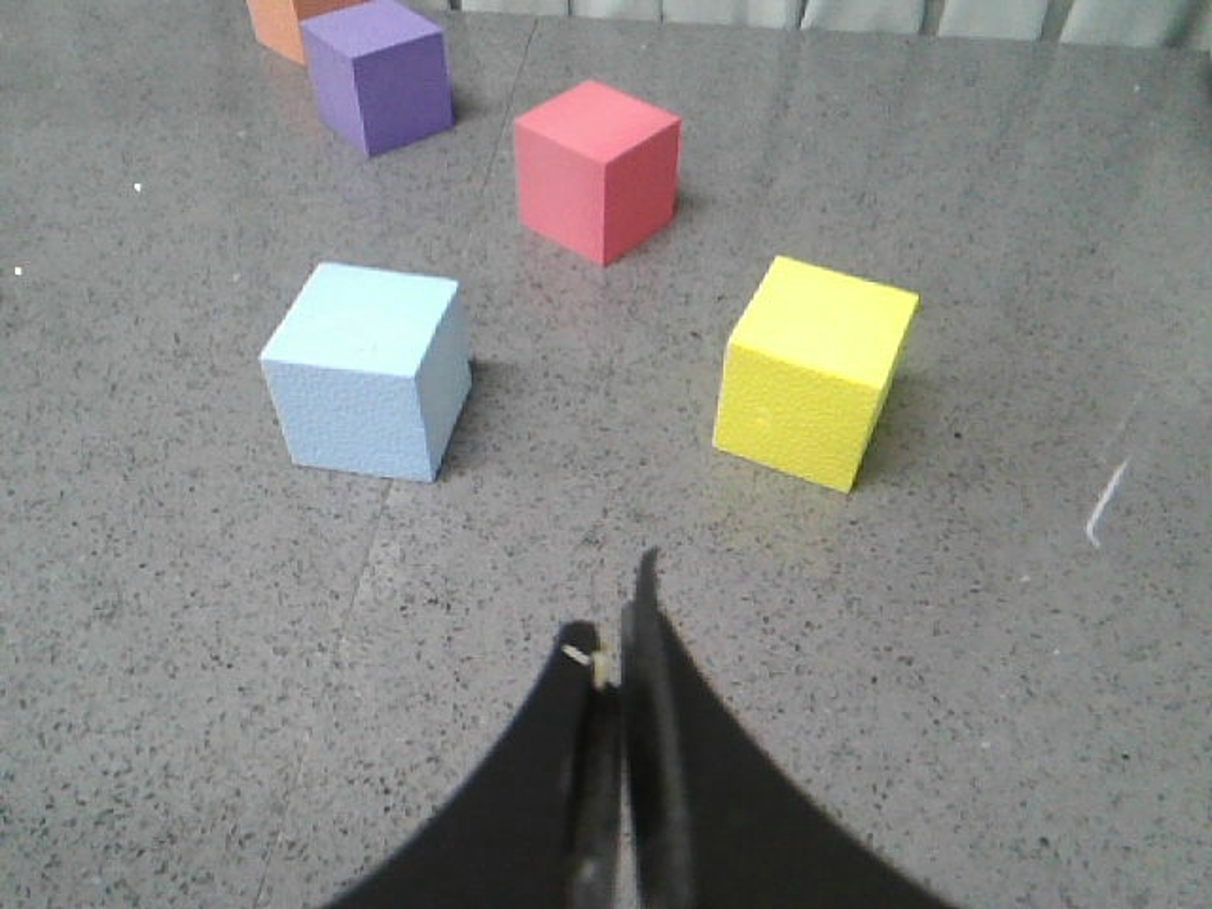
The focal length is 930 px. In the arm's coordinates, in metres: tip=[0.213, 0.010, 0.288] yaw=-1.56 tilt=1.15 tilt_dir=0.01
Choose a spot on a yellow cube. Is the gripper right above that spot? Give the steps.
Yellow cube: pixel (815, 372)
Going straight down, the gripper lands: below the image
Error right in the image ≈ 0.074 m
Error up in the image ≈ 0.201 m
Image right, in the arm's axes = (cos(yaw), sin(yaw)) = (cos(-1.56), sin(-1.56)) = (0.011, -1.000)
Image up, in the arm's axes = (-sin(yaw), cos(yaw)) = (1.000, 0.011)
Move = error right * image right + error up * image up = 0.074 * (0.011, -1.000) + 0.201 * (1.000, 0.011) = (0.202, -0.072) m
New position = tip + move = (0.213, 0.010) + (0.202, -0.072) = (0.415, -0.062) m
Distance to move = sqrt(0.202^2 + (-0.072)^2) = 0.214 m
Lined up (within 0.02 m)? 0.214 >= 0.02, so no
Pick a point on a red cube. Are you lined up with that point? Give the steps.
Red cube: pixel (597, 169)
Going straight down, the gripper lands: below the image
Error right in the image ≈ -0.007 m
Error up in the image ≈ 0.347 m
Image right, in the arm's axes = (cos(yaw), sin(yaw)) = (cos(-1.56), sin(-1.56)) = (0.011, -1.000)
Image up, in the arm's axes = (-sin(yaw), cos(yaw)) = (1.000, 0.011)
Move = error right * image right + error up * image up = -0.007 * (0.011, -1.000) + 0.347 * (1.000, 0.011) = (0.347, 0.011) m
New position = tip + move = (0.213, 0.010) + (0.347, 0.011) = (0.560, 0.021) m
Distance to move = sqrt(0.347^2 + 0.011^2) = 0.347 m
Lined up (within 0.02 m)? 0.347 >= 0.02, so no
